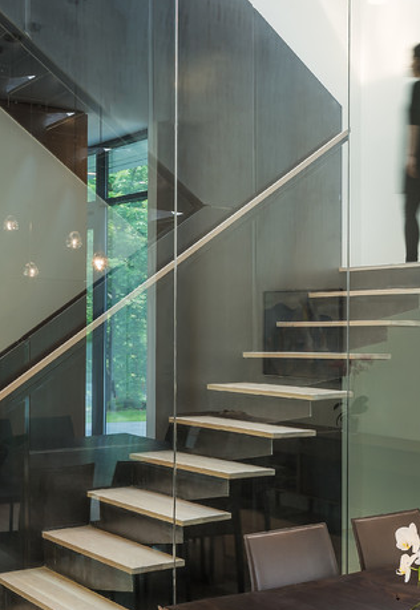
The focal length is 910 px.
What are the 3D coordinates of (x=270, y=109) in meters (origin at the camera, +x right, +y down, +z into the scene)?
(0.28, -0.89, 4.18)

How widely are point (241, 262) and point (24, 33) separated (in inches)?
51.3

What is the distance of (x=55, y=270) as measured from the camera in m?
3.50

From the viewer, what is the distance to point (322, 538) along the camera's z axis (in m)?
3.06

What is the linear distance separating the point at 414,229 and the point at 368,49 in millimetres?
916

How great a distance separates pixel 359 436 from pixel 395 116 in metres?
1.62

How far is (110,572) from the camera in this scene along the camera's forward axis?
11.8ft

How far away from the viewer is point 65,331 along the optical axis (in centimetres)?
353

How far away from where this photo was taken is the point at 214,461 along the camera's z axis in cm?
390

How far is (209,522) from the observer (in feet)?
12.7

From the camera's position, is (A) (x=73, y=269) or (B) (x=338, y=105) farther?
(B) (x=338, y=105)

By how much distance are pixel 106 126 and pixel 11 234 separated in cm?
61

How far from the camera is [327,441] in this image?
169 inches

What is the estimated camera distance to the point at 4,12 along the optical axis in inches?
134

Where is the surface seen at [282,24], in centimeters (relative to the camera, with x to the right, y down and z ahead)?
(33, -128, 422)

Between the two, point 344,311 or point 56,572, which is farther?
point 344,311

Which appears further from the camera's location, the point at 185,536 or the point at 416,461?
the point at 416,461

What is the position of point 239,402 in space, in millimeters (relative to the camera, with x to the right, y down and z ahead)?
(133, 432, 4013)

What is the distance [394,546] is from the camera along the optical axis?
124 inches

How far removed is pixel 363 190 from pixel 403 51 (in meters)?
0.79

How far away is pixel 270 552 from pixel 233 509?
3.49 feet
